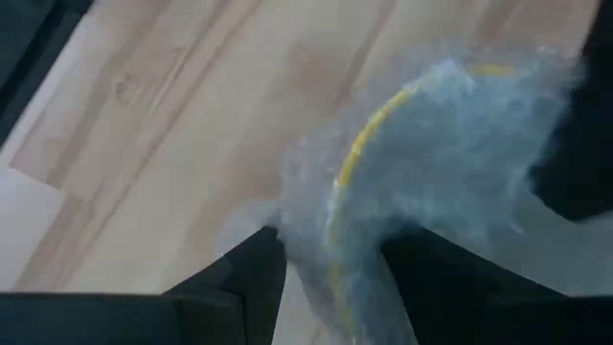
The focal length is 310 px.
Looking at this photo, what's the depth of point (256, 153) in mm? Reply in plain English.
The camera's distance to point (256, 153) comes out to 163 mm.
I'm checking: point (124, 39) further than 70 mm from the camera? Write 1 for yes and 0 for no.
1
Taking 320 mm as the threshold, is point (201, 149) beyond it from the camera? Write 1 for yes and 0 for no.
0
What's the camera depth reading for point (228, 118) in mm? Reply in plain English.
The z-distance from the camera to point (228, 118) is 161 mm.
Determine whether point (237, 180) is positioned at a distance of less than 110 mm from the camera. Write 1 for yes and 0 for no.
0
